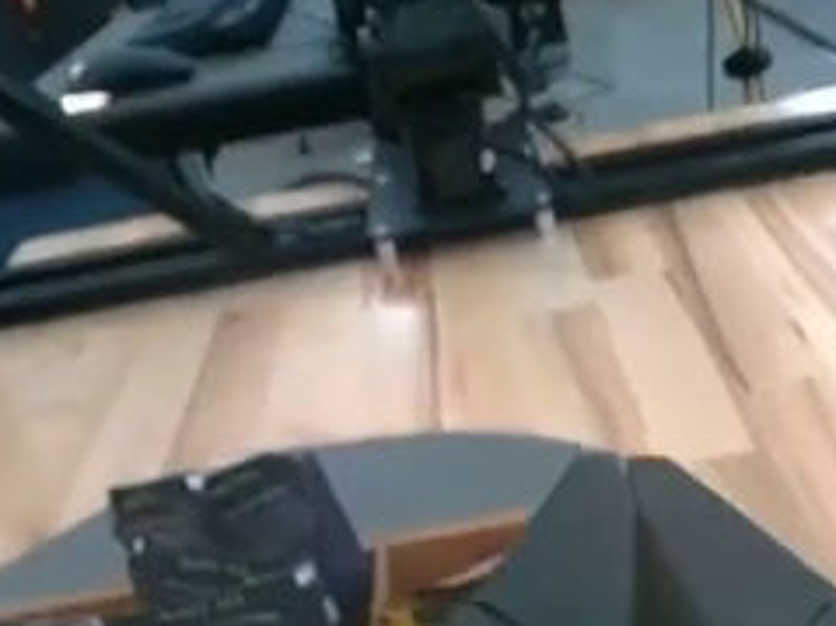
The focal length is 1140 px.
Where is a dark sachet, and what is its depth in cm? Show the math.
Pixel: (250, 557)
Endpoints: (140, 599), (370, 554)
Size in pixels = sqrt((370 - 140)^2 + (599 - 554)^2) = 234 px
Physical size: about 7.3 cm
Depth = focal length * physical size / size in pixels = 1140 * 7.3 / 234 = 35.6 cm
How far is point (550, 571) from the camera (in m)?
0.079
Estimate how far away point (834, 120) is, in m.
0.799
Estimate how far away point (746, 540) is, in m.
0.085
